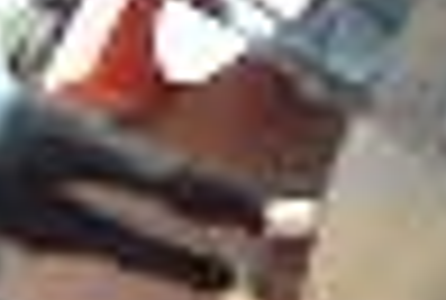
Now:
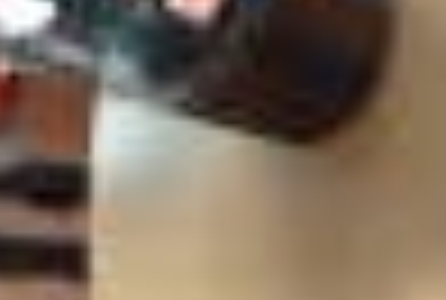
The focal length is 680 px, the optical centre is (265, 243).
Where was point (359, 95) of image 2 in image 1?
out of view
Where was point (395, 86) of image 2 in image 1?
out of view
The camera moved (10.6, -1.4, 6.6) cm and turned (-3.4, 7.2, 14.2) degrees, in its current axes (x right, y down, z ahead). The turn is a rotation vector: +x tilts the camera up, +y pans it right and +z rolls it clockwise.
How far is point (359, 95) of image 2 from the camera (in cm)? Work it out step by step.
Same point in image 1: out of view, so can't triangulate
Depth by eye: about 33.4 cm
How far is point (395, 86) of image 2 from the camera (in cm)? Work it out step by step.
Same point in image 1: out of view, so can't triangulate
Depth by eye: about 32.8 cm
